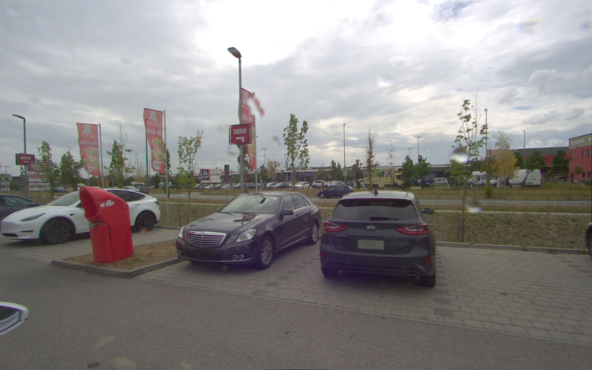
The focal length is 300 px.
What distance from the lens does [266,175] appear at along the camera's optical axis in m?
49.8

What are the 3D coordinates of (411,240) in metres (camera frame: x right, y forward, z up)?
(1.58, 4.18, -0.66)

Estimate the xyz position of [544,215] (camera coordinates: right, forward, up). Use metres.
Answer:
(11.47, 13.99, -1.12)

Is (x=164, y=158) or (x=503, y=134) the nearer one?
(x=164, y=158)

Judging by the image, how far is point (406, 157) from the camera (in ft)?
150

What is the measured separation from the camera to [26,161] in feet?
61.4

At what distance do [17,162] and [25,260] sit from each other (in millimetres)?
16518

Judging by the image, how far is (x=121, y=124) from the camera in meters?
21.3

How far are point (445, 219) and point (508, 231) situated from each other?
2531mm

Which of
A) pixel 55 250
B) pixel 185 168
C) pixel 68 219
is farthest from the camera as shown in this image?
pixel 185 168

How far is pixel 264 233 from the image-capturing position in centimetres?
564

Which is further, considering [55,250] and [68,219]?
[68,219]

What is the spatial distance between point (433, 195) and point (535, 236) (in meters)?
25.1

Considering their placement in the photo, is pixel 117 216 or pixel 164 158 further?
pixel 164 158

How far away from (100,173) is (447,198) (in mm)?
32002

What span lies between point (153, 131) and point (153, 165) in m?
2.17

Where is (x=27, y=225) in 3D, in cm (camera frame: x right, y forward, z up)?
(-748, 843, -93)

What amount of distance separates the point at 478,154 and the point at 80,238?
46.0 feet

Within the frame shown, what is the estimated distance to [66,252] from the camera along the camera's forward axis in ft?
25.0

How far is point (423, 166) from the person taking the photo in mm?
58059

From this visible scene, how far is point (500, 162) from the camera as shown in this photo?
3597 centimetres

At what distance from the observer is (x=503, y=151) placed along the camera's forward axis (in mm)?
35407

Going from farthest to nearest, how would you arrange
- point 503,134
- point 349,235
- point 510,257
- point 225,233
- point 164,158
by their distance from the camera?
point 503,134 → point 164,158 → point 510,257 → point 225,233 → point 349,235
